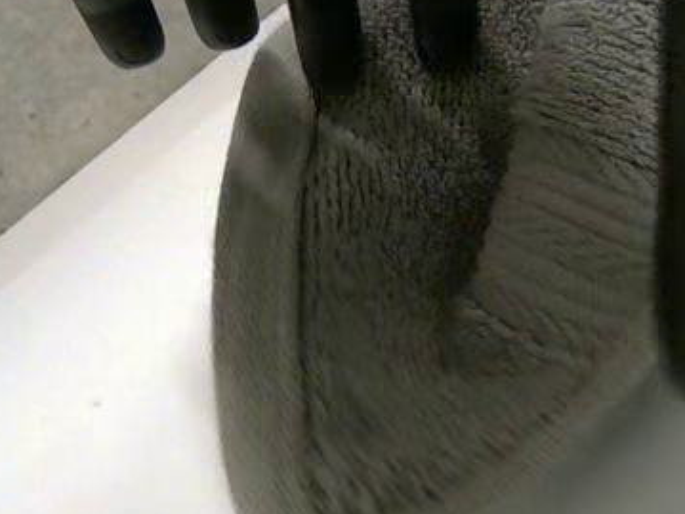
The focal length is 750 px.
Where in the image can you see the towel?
[407,364]

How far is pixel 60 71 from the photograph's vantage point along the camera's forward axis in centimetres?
58.4

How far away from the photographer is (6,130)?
1.886 feet

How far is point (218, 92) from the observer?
551 mm

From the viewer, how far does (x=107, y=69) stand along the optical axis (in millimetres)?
599

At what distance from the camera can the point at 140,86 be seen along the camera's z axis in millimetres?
612

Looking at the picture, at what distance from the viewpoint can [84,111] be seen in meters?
0.60

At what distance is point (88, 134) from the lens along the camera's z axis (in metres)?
0.60
